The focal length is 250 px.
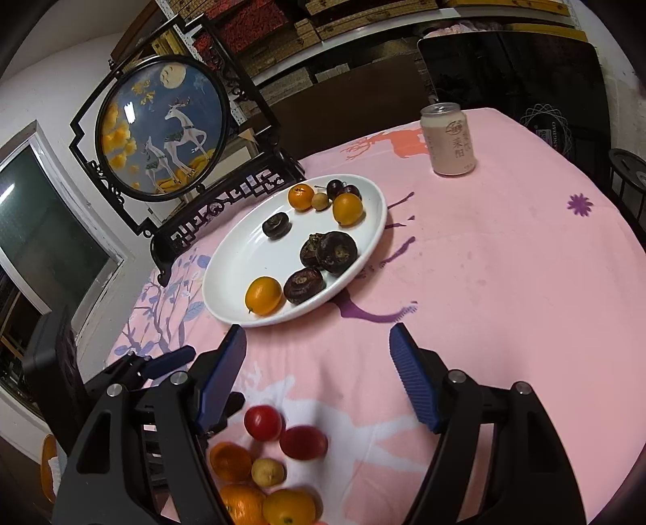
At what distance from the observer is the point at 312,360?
7.89 inches

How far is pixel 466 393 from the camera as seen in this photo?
64mm

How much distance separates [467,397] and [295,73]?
4.008ft

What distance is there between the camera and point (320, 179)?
0.364 metres

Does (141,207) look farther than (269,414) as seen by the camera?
Yes

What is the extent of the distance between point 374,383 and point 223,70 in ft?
1.662

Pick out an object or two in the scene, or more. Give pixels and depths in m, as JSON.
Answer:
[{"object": "round deer screen", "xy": [162, 129], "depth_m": 0.354}, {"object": "white plate", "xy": [238, 279], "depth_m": 0.324}]

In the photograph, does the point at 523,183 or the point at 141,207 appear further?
the point at 141,207

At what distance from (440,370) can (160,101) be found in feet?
1.782

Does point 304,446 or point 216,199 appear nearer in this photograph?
point 304,446

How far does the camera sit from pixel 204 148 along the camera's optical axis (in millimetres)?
404

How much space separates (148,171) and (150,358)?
1.295 feet

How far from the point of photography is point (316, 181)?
367mm

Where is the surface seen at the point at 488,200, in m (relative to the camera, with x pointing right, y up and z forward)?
(0.184, 0.069, 0.220)

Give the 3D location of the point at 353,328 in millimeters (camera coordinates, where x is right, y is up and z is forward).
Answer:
(28, -55, 204)

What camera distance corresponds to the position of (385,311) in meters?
0.200

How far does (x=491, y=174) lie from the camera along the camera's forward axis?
0.797 ft

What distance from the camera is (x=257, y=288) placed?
0.238 m
